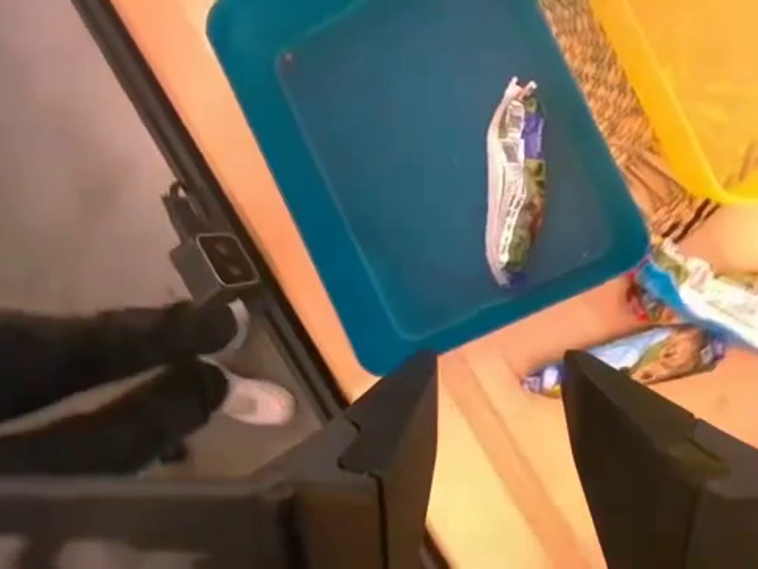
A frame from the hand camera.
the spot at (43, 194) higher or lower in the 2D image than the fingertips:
Higher.
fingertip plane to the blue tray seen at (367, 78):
293 millimetres.
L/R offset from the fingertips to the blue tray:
72 millimetres left.
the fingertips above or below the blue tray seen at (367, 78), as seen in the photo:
Below.
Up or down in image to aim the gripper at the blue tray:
Up.
